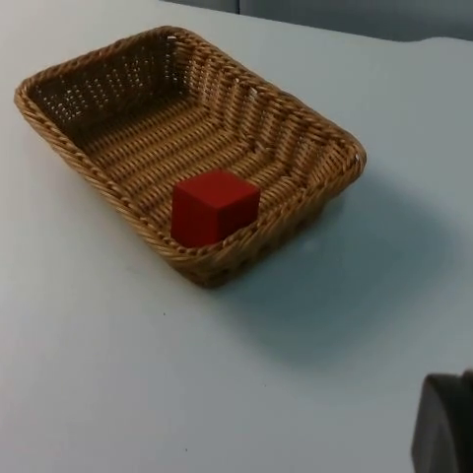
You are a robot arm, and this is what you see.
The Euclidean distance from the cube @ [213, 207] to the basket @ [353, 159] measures 131 millimetres.
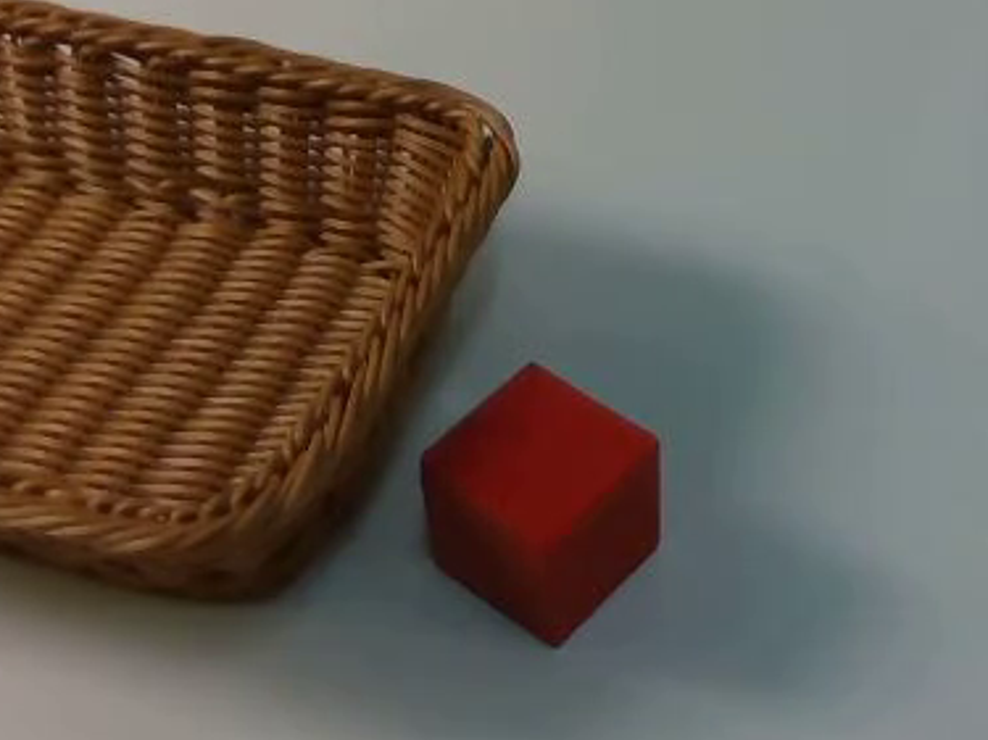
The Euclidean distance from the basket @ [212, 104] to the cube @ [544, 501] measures 209 millimetres.
